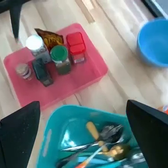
Tell me the horizontal and vertical moves to align the end effector with the red container near (x=75, y=45).
Answer:
Left by 0.1 inches; up by 0.2 inches.
Sideways move to line up with the black spice can near (x=43, y=73), please.
Answer:
Left by 3.4 inches.
Give the distance from the end effector fingertips to the green-capped jar near (x=59, y=54).
Answer:
~11.5 inches.
